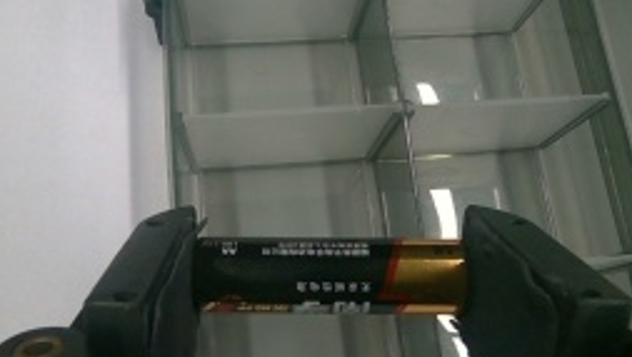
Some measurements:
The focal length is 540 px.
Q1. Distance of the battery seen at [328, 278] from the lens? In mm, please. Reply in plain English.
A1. The battery seen at [328, 278] sits 82 mm from the camera.

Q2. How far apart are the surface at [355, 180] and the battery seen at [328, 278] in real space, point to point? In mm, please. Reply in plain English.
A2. The actual distance between the surface at [355, 180] and the battery seen at [328, 278] is close to 110 mm.

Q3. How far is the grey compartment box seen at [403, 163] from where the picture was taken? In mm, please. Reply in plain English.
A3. The camera sees the grey compartment box seen at [403, 163] at a depth of 159 mm.

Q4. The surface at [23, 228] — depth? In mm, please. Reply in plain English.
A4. The camera is separated from the surface at [23, 228] by 173 mm.

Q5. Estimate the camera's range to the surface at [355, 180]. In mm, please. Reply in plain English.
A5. The surface at [355, 180] lies at roughly 191 mm from the camera.

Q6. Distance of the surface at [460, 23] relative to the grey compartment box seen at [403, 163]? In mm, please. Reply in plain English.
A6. Between the grey compartment box seen at [403, 163] and the surface at [460, 23], the distance is 77 mm.

